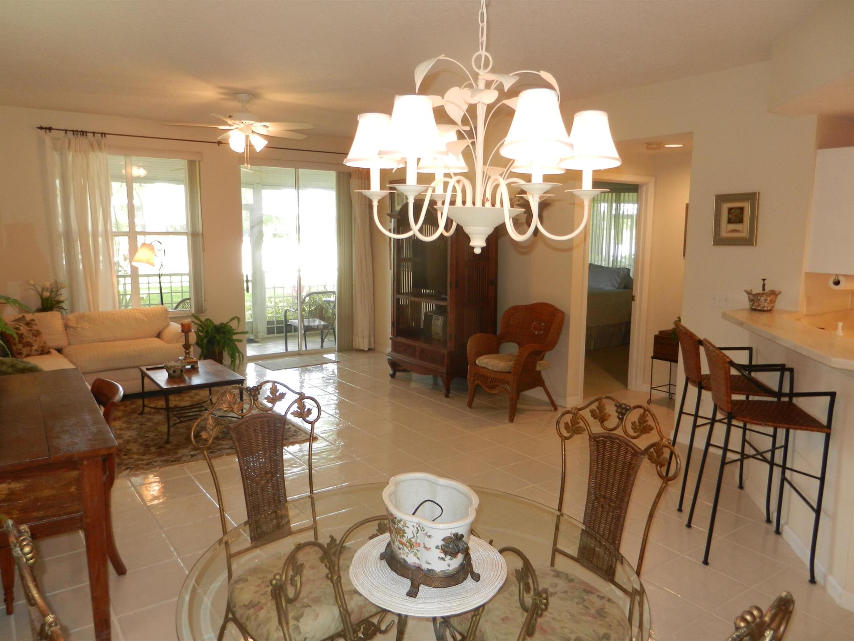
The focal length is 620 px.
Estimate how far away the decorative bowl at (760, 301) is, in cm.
396.3
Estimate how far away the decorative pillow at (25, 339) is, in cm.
526.4
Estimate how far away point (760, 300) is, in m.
3.894
